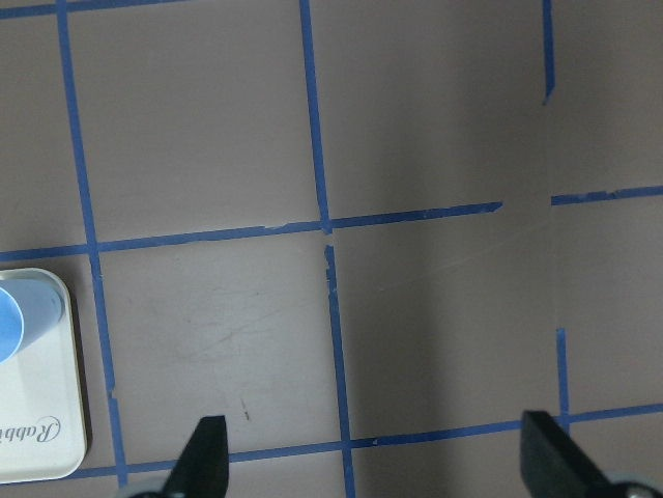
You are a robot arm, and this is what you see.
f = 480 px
sideways move needed to align with the IKEA cup at 31,305? No need to be exact. I'd say 0.29 metres left.
How far in the gripper's pointing direction does the IKEA cup at 31,305 lie beyond the fingertips? No need to be exact. Around 0.27 metres forward.
